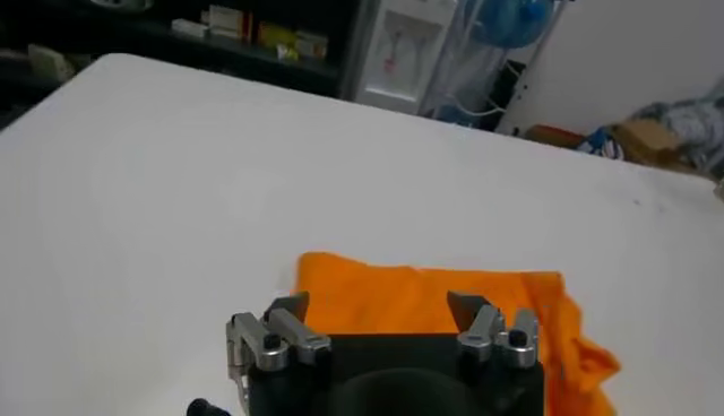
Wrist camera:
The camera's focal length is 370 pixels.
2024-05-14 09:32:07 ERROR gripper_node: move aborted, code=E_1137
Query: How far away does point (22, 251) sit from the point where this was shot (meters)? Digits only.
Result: 0.277
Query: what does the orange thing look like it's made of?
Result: it looks like it's made of soft cloth.
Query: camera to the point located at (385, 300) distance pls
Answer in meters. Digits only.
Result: 0.316
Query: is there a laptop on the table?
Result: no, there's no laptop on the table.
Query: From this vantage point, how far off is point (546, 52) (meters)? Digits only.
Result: 1.875
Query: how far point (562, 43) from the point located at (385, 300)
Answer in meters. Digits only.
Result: 2.039
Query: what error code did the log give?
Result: E_1137
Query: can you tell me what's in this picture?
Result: a gripper is over a white table with something bright and crumpled on it, and there's some clutter in the background.
